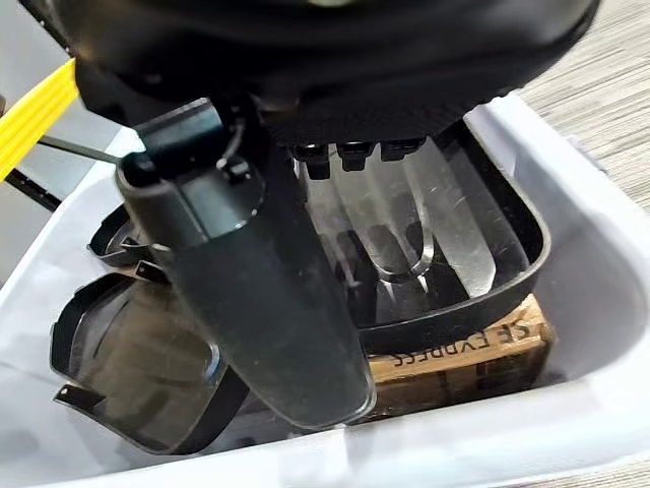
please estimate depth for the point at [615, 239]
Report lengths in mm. 139 millimetres.
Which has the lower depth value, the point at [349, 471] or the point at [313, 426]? The point at [313, 426].
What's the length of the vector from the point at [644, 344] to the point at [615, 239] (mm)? 47 millimetres.
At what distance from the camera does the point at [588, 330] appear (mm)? 160 millimetres.
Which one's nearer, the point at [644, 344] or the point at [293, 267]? The point at [293, 267].
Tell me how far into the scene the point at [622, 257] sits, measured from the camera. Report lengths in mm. 137 millimetres.
